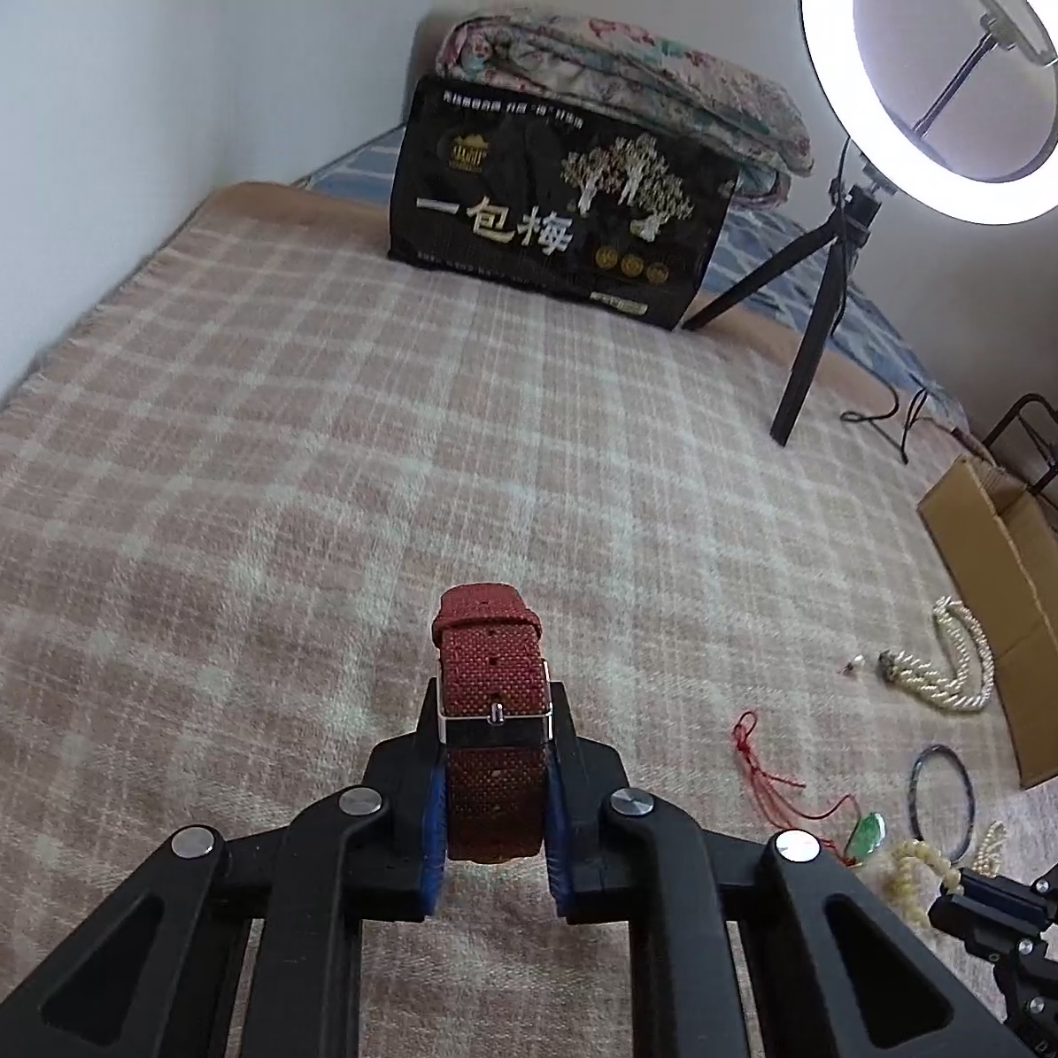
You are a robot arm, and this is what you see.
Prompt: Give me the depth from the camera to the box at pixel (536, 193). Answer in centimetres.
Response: The box at pixel (536, 193) sits about 31.2 centimetres away.

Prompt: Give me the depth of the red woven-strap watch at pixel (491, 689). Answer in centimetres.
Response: The red woven-strap watch at pixel (491, 689) sits about 9.3 centimetres away.

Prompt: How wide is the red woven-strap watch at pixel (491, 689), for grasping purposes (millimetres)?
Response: Looks like 19 millimetres.

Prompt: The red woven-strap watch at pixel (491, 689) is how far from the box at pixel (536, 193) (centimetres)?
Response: I'd say 35.1 centimetres.

